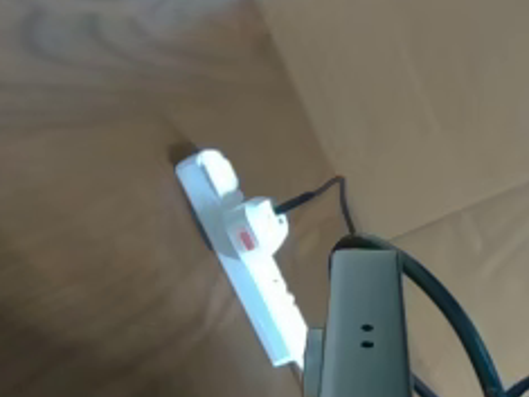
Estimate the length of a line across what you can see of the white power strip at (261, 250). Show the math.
Actual size ≈ 5.9 cm
Edges: (226, 269), (283, 239)
Apparent size = √((283 - 226)² + (269 - 239)²) = 64 px
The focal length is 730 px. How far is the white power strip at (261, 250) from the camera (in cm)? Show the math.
Depth = focal length × actual size / apparent size = 730 × 5.9 / 64 = 67.3 cm
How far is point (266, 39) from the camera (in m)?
1.038
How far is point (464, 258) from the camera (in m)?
1.059
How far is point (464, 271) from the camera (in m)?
1.063
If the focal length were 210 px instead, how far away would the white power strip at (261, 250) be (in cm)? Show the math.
Depth = focal length × actual size / apparent size = 210 × 5.9 / 64 = 19.4 cm
